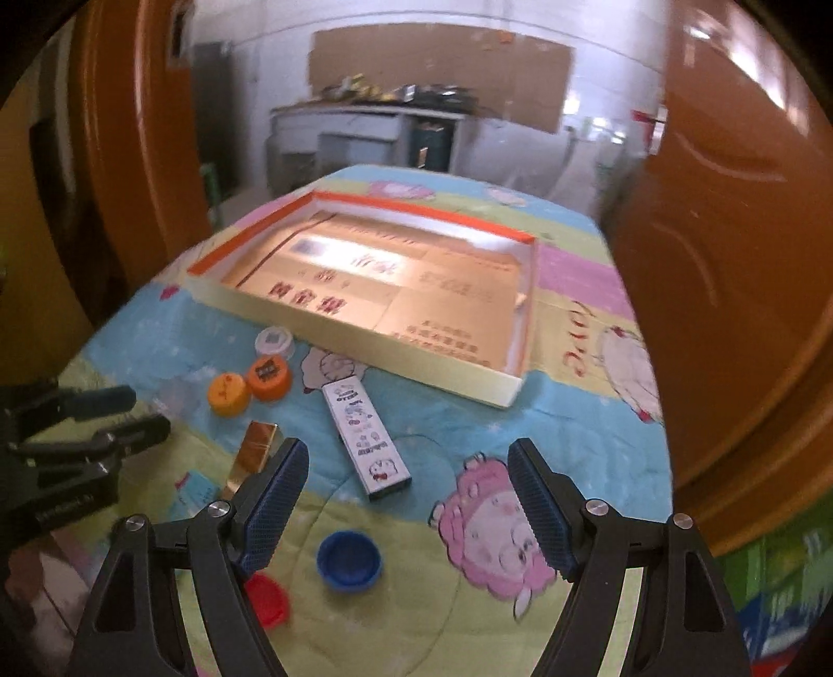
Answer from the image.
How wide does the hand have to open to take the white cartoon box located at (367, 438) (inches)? Just about 1.0 in.
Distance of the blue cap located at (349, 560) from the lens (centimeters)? 13.3 cm from the camera.
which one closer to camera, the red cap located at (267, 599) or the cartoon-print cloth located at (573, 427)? The red cap, I think.
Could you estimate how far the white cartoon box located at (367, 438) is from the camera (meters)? Depth: 0.174 m.
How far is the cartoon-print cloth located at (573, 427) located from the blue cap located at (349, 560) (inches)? Somewhere around 6.5 in.
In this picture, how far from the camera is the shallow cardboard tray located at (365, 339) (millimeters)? It's roughly 206 mm from the lens.
